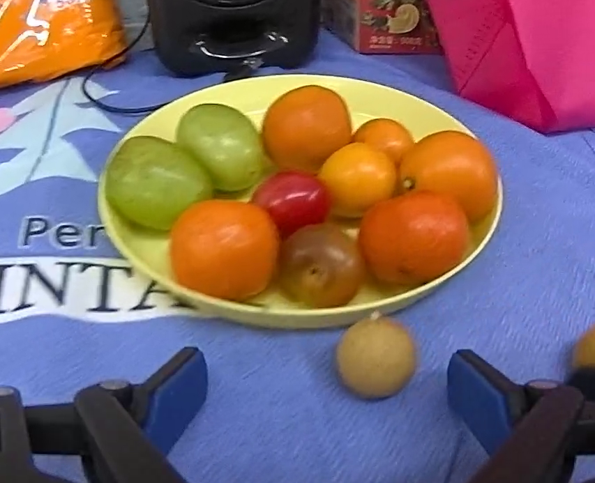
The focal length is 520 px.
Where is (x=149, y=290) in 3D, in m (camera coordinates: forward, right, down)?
(0.206, -0.060, 0.020)

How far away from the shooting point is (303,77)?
1.075ft

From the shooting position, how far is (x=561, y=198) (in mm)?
264

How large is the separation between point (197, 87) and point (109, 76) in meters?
0.082

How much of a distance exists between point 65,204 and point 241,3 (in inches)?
8.01

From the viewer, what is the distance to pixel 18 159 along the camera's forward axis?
0.289 metres

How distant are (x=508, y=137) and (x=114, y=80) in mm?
294

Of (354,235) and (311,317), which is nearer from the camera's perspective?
(311,317)

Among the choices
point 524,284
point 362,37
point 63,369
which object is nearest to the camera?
point 63,369

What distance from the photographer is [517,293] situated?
0.208 meters

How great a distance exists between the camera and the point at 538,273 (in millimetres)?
217

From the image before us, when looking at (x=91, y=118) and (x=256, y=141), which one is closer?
(x=256, y=141)

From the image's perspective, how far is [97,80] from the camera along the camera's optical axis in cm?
38.4

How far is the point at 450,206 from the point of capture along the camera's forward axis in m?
0.193

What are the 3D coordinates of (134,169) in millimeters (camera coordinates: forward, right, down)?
(224, -72, -32)

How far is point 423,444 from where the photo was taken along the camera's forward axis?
15.5 cm

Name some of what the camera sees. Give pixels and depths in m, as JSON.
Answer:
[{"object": "yellow plate", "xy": [139, 254], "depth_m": 0.210}]

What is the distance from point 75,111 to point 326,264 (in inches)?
9.50
